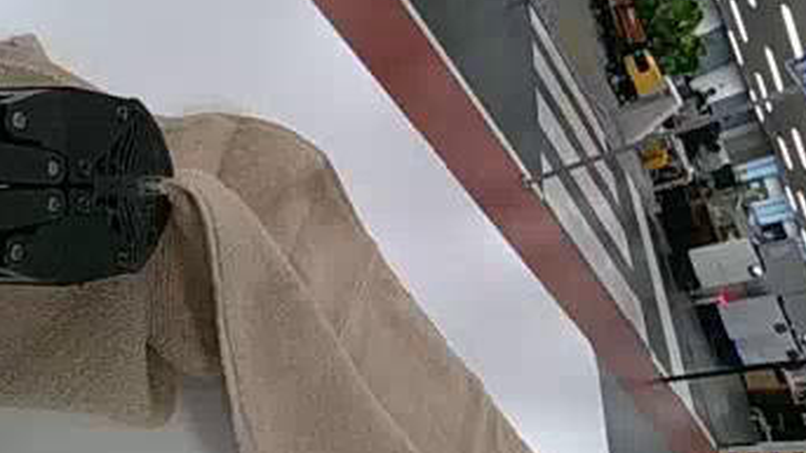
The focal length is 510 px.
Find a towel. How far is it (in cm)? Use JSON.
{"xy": [264, 308], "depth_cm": 29.7}
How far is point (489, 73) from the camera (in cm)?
385.0
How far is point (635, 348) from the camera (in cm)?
450.8
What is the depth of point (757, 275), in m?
7.154
